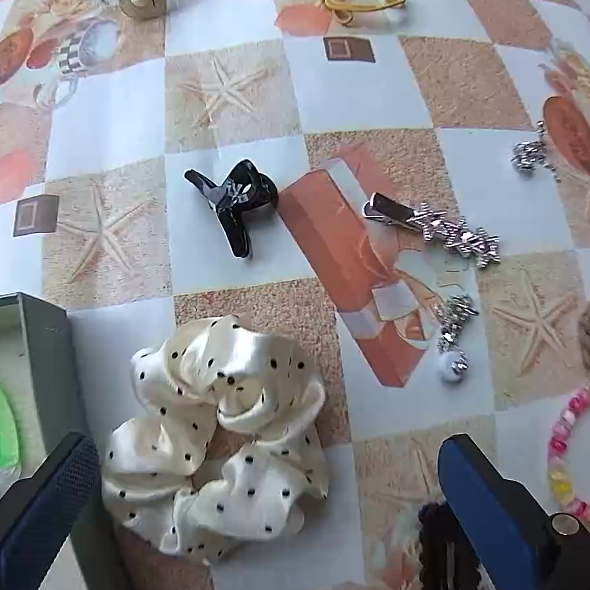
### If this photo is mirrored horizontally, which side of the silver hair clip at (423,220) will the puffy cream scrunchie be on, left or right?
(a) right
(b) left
(a)

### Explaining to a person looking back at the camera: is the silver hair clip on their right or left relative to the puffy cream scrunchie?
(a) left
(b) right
(a)

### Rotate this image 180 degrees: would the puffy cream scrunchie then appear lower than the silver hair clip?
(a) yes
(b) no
(b)

